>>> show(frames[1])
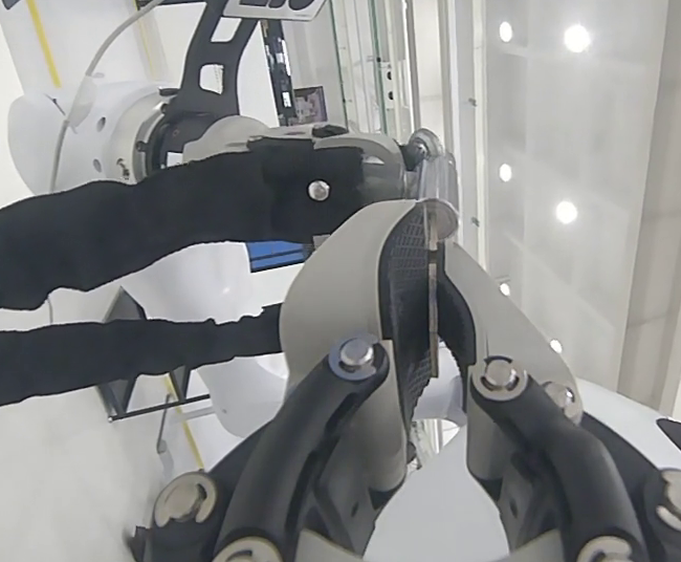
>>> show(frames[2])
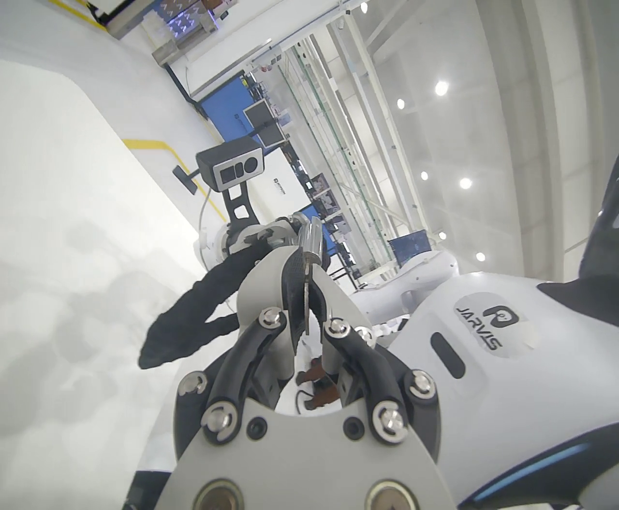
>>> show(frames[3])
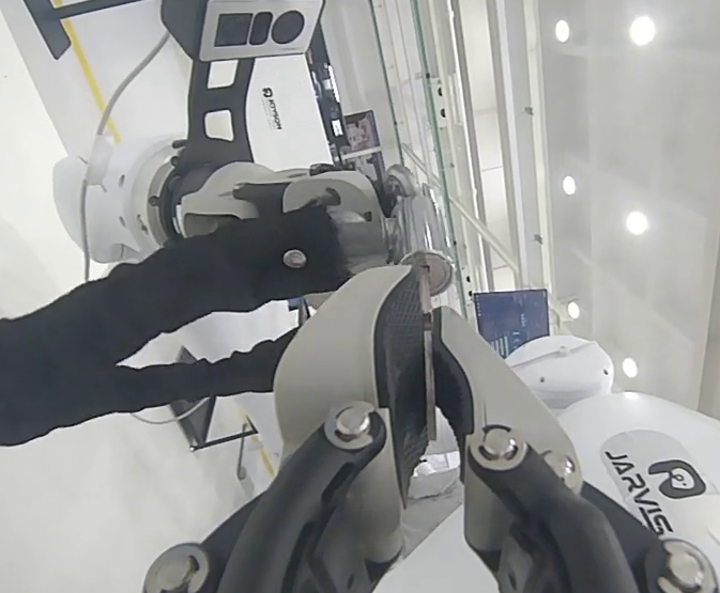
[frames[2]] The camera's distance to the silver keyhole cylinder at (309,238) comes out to 0.16 metres.
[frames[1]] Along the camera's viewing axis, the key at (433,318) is 0.12 metres out.
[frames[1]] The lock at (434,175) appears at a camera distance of 0.20 metres.
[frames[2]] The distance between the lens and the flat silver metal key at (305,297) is 0.12 metres.
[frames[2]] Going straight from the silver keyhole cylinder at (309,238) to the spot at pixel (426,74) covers 4.94 metres.
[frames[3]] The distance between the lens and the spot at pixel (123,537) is 1.84 metres.
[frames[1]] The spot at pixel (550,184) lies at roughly 4.87 metres from the camera.
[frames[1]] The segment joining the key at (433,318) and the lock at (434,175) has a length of 0.09 metres.
